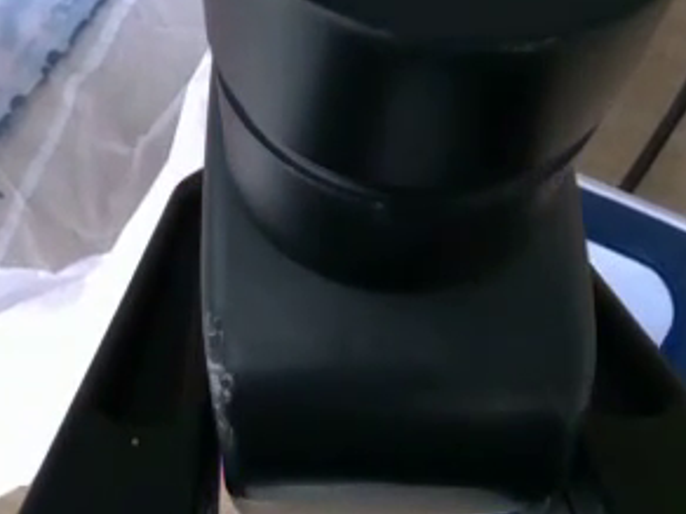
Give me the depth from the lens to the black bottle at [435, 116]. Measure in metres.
0.051 metres

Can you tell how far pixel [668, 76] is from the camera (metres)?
0.278 metres

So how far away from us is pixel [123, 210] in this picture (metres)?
0.333 metres

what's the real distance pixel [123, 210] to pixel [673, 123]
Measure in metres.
0.223 metres

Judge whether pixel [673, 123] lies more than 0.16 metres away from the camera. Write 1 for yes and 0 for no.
1

